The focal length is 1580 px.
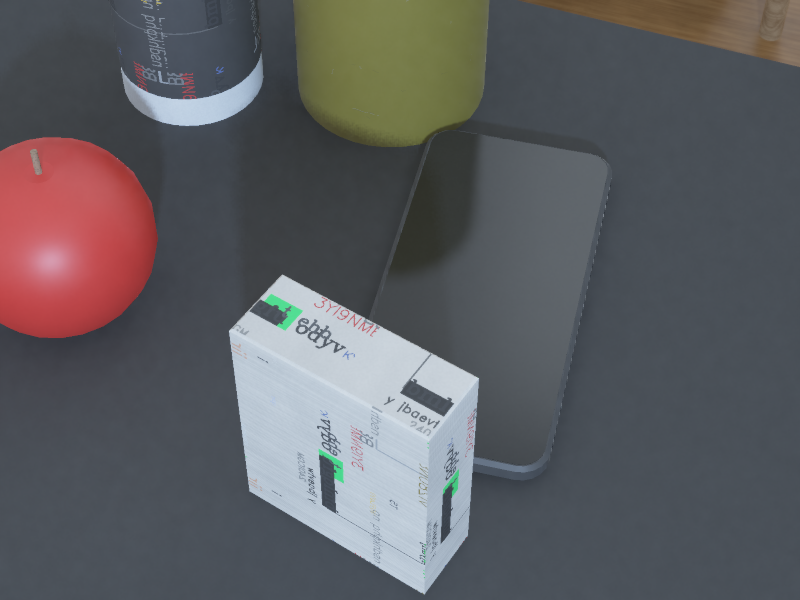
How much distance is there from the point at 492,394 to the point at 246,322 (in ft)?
0.391

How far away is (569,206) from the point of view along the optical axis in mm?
620

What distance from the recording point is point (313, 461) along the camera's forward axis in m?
0.502

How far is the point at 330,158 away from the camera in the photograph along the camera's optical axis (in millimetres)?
648

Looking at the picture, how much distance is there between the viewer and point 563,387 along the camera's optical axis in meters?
0.566

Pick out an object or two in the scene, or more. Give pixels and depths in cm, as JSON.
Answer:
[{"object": "phone", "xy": [498, 280], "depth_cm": 59.6}]

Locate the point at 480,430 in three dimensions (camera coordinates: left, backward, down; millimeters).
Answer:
(-28, -552, 46)

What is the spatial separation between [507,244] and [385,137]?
0.077 metres

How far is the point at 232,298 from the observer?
60.1cm

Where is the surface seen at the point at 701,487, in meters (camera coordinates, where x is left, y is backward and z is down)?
(-0.104, -0.548, 0.065)

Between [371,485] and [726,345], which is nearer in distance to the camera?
[371,485]

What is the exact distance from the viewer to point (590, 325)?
1.945 ft

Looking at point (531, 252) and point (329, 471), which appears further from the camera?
point (531, 252)

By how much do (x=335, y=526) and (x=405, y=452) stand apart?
7.2 centimetres

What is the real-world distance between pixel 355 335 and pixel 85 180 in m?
0.133

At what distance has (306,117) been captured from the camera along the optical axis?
663mm

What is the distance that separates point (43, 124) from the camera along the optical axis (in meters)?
0.660
